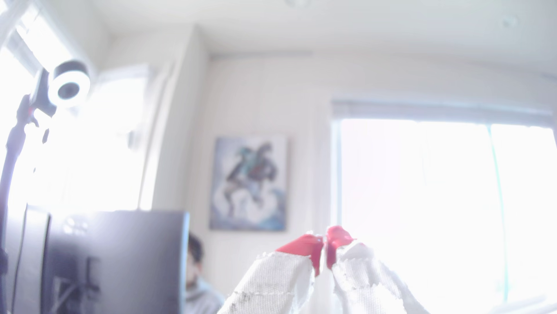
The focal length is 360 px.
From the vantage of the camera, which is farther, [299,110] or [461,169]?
[299,110]

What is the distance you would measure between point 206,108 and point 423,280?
6.536 ft

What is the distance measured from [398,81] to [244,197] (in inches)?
55.66

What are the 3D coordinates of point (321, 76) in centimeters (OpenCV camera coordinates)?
(21.4, -66.6, 265.2)

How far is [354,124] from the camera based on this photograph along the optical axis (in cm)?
251.3

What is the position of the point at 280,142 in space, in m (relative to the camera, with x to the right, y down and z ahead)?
(-0.084, -0.152, 2.470)

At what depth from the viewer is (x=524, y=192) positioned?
212.9cm

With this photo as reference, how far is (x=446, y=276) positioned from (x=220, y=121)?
6.353 ft

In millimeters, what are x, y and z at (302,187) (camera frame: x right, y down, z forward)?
(61, 154, 2327)

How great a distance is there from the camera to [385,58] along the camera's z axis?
8.699 feet

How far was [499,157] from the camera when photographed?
2267 millimetres

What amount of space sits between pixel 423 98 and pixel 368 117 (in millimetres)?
455

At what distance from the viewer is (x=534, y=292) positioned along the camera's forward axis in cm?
179.9

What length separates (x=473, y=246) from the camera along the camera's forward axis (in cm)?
206.0

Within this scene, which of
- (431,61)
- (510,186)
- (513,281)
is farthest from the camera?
(431,61)

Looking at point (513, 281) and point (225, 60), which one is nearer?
point (513, 281)

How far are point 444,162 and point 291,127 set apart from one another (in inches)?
43.73

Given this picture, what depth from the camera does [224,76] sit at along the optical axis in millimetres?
2753

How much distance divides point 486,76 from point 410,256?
161.9 centimetres

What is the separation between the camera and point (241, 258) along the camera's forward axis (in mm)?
2200

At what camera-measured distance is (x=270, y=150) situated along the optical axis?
2452 millimetres

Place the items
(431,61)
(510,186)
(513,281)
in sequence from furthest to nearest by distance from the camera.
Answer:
1. (431,61)
2. (510,186)
3. (513,281)
